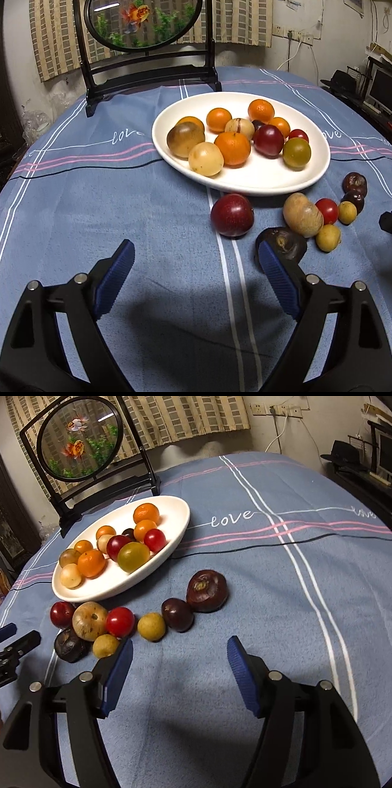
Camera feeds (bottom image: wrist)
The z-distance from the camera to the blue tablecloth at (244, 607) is 165mm.
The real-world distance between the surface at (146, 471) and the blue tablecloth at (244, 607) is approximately 1161mm.
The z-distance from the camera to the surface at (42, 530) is 1121mm.
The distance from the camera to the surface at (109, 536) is 252mm.
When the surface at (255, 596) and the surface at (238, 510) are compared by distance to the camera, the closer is the surface at (255, 596).
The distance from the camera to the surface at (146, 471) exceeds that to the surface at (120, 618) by 794mm.
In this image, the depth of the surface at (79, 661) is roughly 167mm.
